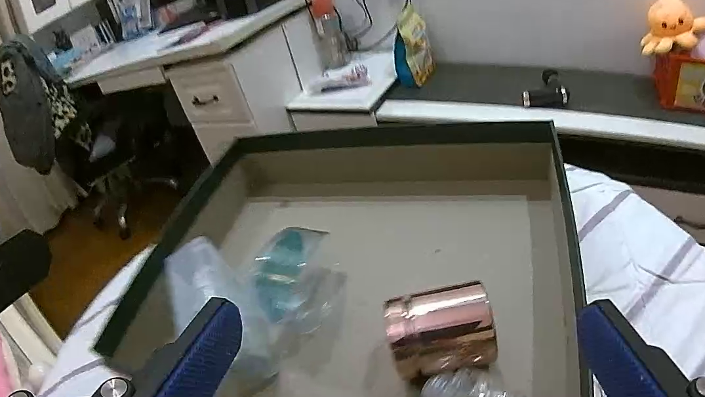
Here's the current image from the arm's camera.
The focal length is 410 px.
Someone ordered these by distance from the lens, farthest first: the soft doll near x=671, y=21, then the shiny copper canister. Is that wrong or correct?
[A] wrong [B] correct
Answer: B
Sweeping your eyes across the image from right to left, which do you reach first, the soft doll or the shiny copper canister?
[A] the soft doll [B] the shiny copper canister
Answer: A
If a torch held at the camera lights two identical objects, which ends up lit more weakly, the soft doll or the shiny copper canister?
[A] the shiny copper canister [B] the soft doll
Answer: B
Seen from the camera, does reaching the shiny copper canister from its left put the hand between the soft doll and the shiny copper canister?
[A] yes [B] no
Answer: B
